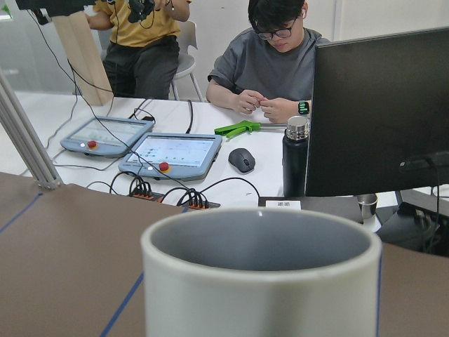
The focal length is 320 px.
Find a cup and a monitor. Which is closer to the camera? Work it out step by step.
Cup: pixel (250, 263), depth: about 15.0 cm
Monitor: pixel (379, 138), depth: about 57.7 cm
Comparison: 15.0 < 57.7
Closer to the camera: cup
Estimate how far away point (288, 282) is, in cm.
8.4
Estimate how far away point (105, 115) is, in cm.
141.4
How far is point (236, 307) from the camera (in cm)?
8.6
